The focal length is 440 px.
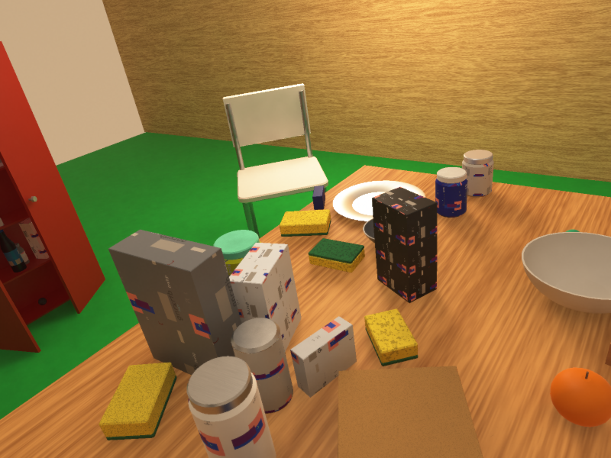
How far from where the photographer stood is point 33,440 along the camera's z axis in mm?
626

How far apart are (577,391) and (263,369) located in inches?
14.71

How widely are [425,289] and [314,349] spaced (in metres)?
0.275

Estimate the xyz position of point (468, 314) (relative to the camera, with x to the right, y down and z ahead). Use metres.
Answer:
(0.270, 0.142, 0.727)

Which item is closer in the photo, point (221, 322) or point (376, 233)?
point (221, 322)

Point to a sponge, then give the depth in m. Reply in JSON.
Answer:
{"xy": [305, 223], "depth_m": 1.023}

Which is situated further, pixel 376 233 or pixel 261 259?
pixel 376 233

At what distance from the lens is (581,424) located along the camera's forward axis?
0.513 m

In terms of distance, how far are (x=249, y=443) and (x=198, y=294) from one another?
0.190 m

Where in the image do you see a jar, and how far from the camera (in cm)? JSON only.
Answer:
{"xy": [451, 191], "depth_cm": 97.7}

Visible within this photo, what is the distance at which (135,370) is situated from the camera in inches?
26.47

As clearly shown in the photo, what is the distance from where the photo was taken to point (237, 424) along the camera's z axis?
0.462m

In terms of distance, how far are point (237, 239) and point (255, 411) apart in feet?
1.127

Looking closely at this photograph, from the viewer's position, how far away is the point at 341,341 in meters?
0.631

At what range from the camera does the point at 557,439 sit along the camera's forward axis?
52.2 cm

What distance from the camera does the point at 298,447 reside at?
55.9 centimetres

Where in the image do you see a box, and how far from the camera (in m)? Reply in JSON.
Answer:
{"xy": [179, 297], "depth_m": 0.595}

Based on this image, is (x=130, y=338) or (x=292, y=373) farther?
(x=130, y=338)

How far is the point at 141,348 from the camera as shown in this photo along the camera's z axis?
0.767 m

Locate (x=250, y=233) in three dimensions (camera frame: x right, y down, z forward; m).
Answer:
(-0.098, 0.009, 0.775)
